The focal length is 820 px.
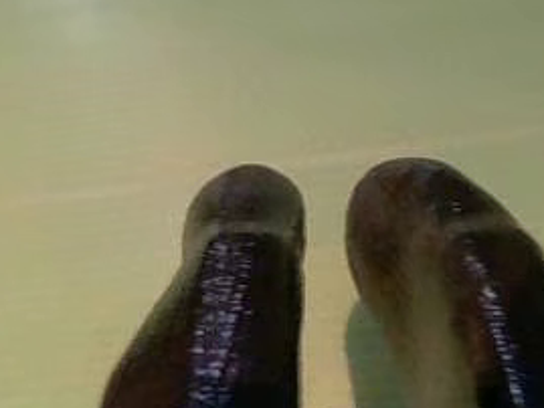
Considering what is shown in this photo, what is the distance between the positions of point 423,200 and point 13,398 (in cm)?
8.7

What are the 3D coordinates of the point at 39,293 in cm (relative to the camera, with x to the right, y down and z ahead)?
(-4.3, 1.7, 15.2)

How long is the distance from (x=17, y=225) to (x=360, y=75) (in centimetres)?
7.5

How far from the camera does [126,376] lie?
0.223 ft

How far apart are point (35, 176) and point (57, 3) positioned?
0.06 metres

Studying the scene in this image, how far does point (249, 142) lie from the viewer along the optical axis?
15.9 cm

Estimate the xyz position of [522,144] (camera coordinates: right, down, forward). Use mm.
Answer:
(44, -10, 142)

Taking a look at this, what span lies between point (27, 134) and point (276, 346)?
0.411 feet

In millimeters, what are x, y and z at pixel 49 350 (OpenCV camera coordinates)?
(-39, 26, 144)

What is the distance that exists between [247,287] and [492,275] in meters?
0.02

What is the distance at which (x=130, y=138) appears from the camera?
16.9 cm

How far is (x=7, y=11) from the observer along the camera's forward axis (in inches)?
8.17

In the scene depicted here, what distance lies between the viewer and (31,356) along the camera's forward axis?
0.14 metres

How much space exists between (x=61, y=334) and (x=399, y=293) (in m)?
0.08

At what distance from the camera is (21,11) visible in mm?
206

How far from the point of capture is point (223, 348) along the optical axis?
66mm

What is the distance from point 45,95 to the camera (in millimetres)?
183

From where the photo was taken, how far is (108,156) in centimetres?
16.7
